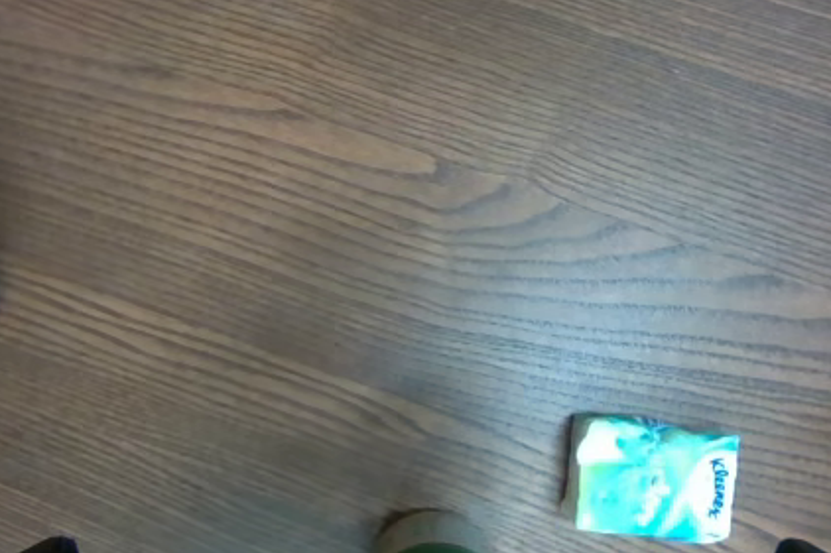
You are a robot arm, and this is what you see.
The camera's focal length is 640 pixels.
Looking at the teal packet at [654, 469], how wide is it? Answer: Approximately 0.053 m
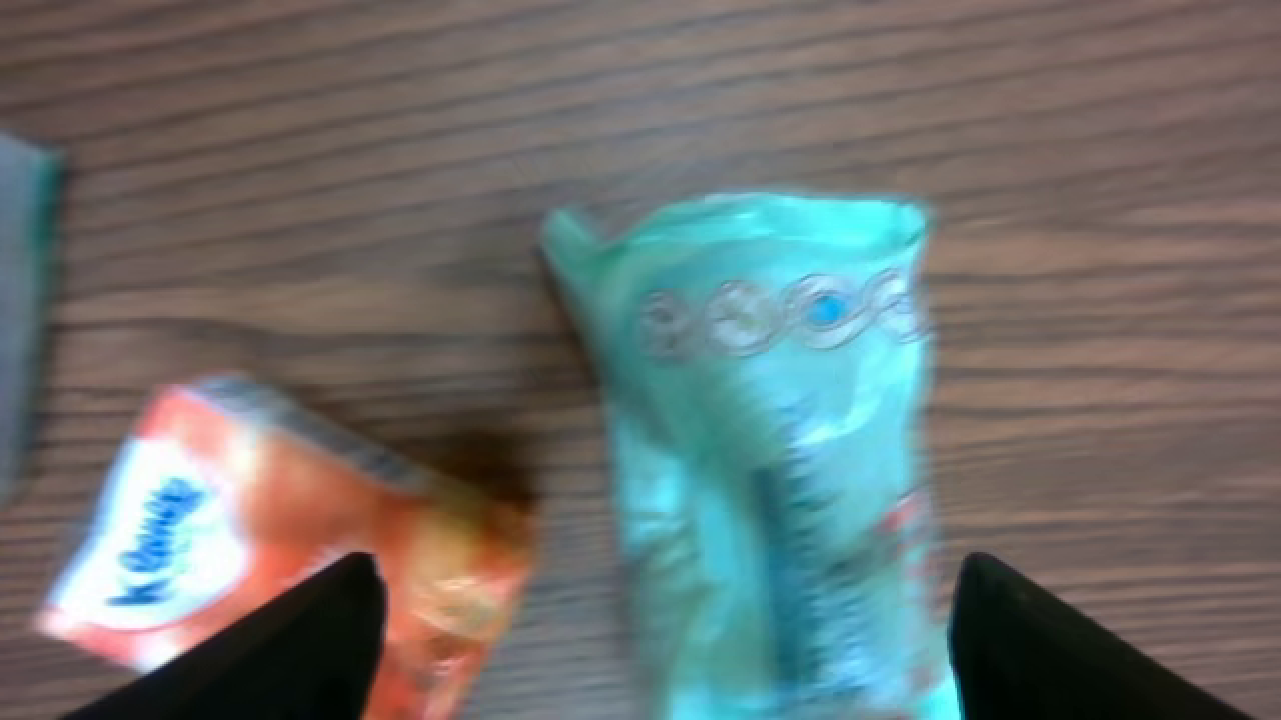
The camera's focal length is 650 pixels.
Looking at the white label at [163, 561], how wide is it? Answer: Approximately 0.027 m
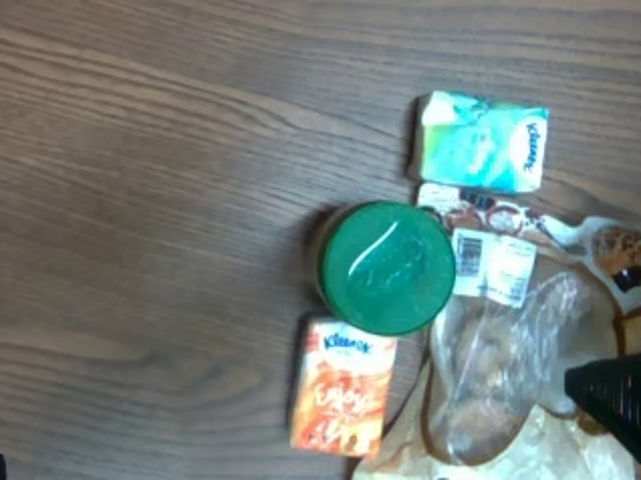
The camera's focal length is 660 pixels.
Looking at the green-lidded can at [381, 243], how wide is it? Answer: Approximately 0.068 m
